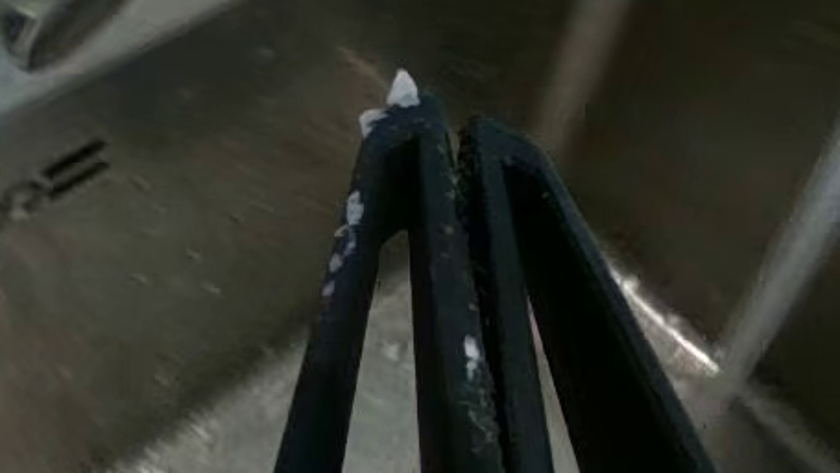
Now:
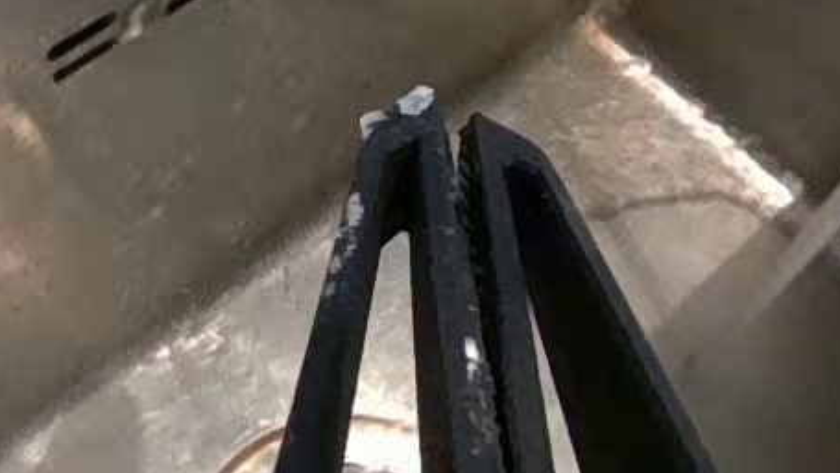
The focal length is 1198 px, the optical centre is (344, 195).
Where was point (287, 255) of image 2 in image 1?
[211, 412]
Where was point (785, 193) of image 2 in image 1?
[705, 358]
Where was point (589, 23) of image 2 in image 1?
hidden
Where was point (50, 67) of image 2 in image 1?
out of view
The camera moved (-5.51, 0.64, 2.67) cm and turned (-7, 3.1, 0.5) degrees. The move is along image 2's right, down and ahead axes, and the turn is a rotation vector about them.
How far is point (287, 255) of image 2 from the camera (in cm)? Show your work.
Same point in image 1: (211, 412)
Lens distortion: small
With the camera's turn undone = (211, 412) rotated by (7, -3.1, -0.5) degrees = (149, 266)
Parallax in x = 149 - 287 = -138 px
Pixels from centre = 149 - 344 = -195 px
Depth = (focal length * move right - pixels from centre * move ahead) / parallax = (1198 * (-5.51) - (-195) * 2.67) / (-138) = (-6600.98 - (-520.65)) / (-138) = -6080.33 / (-138) = 44.1 cm
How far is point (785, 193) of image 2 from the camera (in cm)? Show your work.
Same point in image 1: (705, 358)
Lens distortion: small
With the camera's turn undone = (705, 358) rotated by (7, -3.1, -0.5) degrees = (633, 207)
Parallax in x = 633 - 785 = -152 px
Pixels from centre = 633 - 344 = 289 px
Depth = (focal length * move right - pixels from centre * move ahead) / parallax = (1198 * (-5.51) - 289 * 2.67) / (-152) = (-6600.98 - 771.63) / (-152) = -7372.61 / (-152) = 48.5 cm
